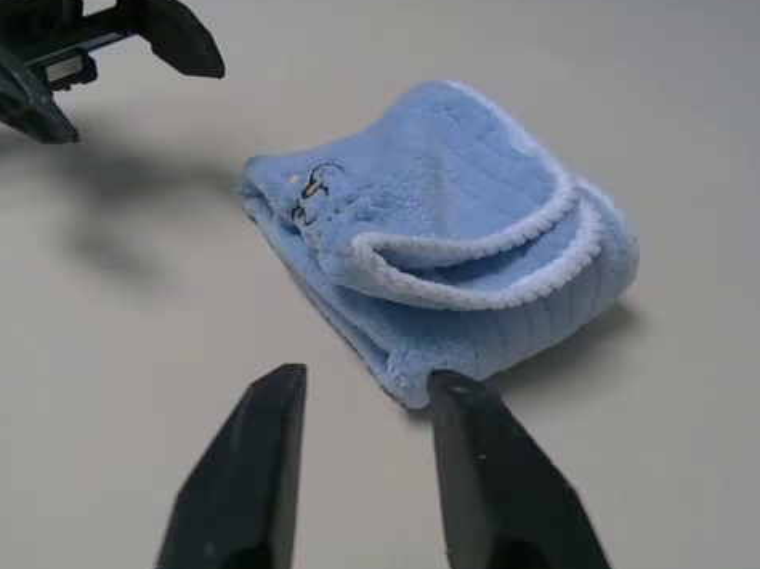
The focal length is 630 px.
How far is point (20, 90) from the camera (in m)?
0.264
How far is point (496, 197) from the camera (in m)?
0.259
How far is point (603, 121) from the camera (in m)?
0.426
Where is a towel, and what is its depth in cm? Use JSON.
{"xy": [446, 244], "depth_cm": 22.5}
